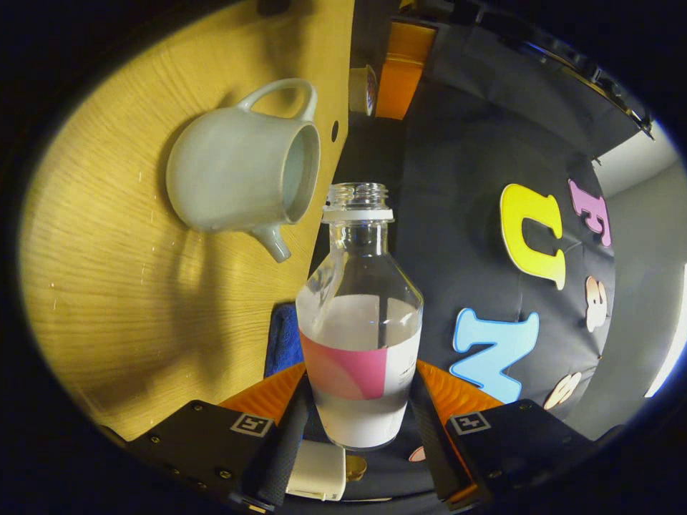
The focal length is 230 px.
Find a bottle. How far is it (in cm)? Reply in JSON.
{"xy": [359, 299], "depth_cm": 8.2}
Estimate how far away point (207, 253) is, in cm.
14.9
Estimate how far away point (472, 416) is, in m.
0.06
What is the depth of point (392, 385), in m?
0.09
